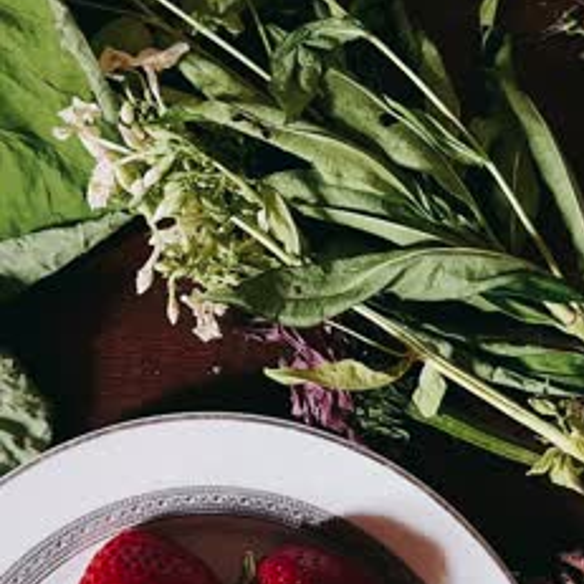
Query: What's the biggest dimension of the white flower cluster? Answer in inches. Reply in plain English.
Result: around 2.6 inches
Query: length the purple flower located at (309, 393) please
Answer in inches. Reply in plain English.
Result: I'd say 1.2 inches.
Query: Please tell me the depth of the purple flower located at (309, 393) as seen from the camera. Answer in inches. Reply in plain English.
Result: 21.7 inches.
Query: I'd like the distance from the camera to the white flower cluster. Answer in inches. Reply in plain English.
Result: The depth is 20.1 inches.
